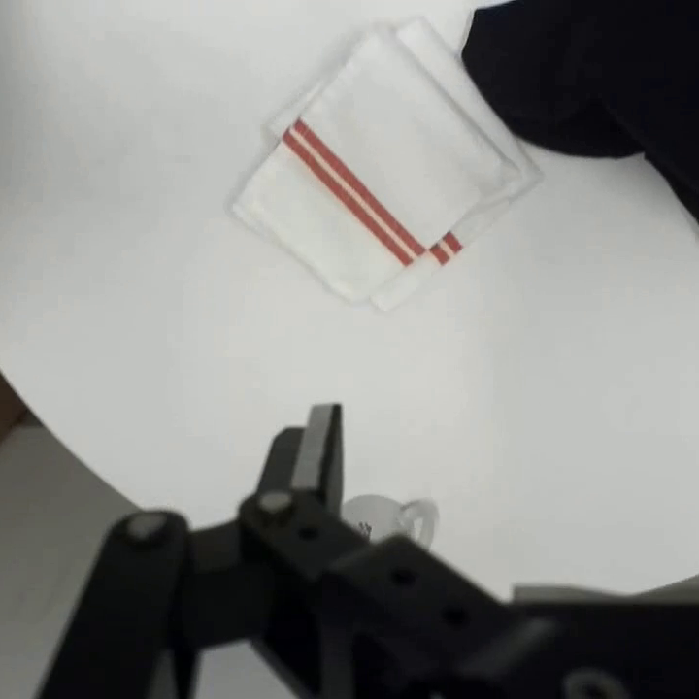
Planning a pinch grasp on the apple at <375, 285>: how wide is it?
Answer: I can't spot any apple.
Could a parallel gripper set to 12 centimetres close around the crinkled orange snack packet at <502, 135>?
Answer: I don't see the crinkled orange snack packet anywhere in the frame.
